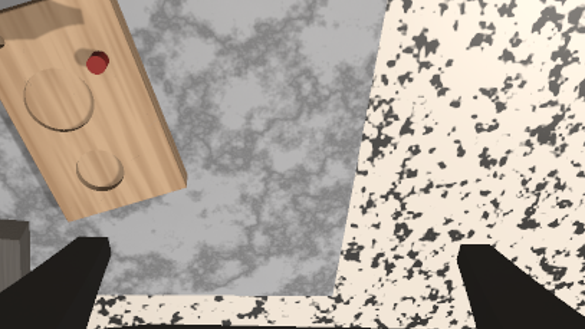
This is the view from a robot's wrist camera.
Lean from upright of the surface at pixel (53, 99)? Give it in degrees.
About 90 degrees.
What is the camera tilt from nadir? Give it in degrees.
About 28 degrees.
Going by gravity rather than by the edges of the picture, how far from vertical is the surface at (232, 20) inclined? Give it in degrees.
About 90 degrees.
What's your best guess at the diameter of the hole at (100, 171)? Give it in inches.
About 1 in.
